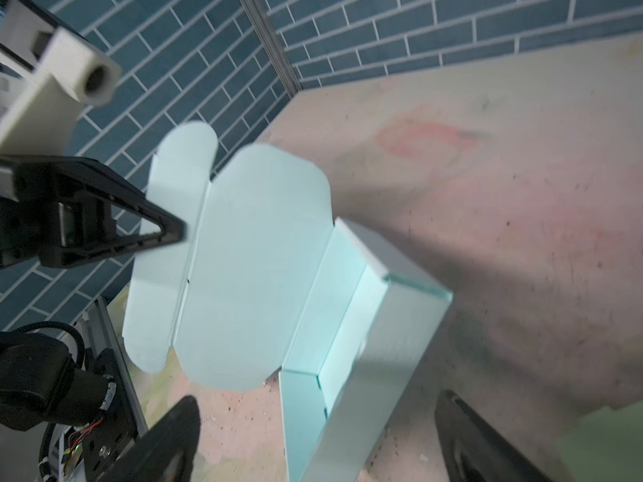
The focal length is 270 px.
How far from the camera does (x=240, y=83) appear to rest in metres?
0.740

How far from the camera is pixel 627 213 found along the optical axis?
0.789 feet

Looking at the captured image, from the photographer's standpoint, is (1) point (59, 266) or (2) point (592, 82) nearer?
(1) point (59, 266)

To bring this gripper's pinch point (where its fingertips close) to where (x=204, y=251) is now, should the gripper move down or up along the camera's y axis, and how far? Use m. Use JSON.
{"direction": "up", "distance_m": 0.046}

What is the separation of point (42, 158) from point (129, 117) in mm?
521

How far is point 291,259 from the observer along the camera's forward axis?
0.749ft

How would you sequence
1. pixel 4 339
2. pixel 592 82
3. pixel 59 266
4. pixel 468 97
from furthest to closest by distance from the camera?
pixel 468 97
pixel 592 82
pixel 4 339
pixel 59 266

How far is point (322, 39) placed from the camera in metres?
0.681

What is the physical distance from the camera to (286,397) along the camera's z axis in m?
0.228

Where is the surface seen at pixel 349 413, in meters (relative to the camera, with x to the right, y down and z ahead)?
(0.015, 0.089, 0.148)

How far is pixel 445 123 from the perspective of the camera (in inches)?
16.47

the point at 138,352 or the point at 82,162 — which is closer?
the point at 82,162

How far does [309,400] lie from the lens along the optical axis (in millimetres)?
235

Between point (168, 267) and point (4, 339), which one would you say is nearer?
point (168, 267)

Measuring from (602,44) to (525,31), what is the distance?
113 mm

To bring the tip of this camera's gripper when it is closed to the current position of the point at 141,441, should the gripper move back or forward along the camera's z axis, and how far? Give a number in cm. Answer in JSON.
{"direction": "back", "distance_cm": 2.3}

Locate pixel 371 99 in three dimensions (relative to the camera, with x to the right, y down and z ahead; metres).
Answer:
(0.102, -0.268, 0.570)

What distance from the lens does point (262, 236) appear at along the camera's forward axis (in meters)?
0.217

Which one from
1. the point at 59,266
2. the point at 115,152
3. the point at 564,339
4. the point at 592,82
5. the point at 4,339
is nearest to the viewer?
the point at 59,266

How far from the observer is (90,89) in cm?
18.0

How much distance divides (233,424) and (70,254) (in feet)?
0.709

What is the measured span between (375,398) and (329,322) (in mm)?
101

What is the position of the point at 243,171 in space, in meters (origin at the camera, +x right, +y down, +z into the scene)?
(-0.058, -0.048, 0.201)

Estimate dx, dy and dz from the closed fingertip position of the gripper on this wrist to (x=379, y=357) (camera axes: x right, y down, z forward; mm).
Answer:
(34, 3, 49)

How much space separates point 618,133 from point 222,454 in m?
0.505

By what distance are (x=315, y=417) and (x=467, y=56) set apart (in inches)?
24.02

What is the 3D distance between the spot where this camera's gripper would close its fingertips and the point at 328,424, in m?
0.072
